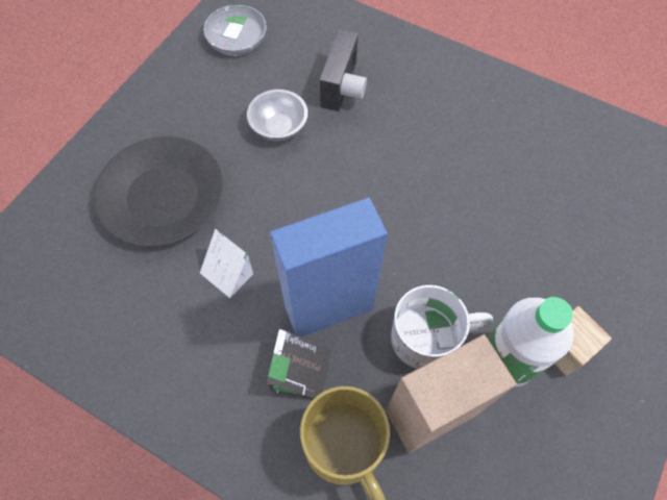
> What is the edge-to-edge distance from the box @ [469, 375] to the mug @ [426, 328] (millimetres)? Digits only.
13
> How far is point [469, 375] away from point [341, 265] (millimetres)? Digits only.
148
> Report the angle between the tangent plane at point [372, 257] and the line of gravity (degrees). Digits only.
0
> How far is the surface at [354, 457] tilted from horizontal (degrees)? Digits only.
0
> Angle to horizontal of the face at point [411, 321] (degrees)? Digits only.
0
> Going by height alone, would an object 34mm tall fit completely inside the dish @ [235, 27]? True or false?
false
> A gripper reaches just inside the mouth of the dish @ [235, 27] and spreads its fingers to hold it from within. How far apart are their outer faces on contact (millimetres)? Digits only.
89
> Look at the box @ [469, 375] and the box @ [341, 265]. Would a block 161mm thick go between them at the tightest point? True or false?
false
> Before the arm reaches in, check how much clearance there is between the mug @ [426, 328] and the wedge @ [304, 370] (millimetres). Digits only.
70
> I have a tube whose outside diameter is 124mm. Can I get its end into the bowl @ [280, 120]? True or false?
false
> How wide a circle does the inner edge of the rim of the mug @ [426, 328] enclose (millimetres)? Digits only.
76
